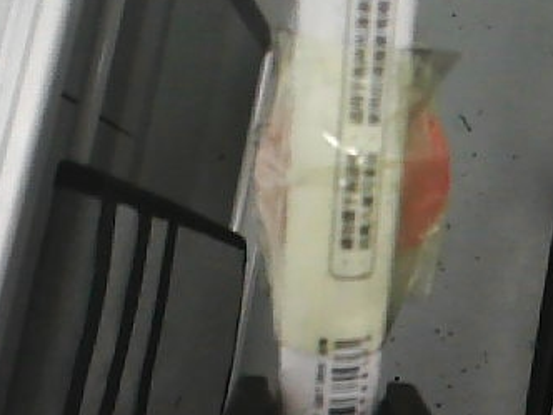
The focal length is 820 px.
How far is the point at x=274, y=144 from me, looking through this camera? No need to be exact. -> 108 mm
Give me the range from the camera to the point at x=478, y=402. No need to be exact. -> 991 mm
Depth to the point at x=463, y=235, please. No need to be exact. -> 1029 mm
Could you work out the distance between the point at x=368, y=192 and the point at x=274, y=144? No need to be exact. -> 14 mm
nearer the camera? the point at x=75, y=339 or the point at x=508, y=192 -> the point at x=75, y=339
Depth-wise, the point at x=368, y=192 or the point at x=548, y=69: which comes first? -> the point at x=368, y=192
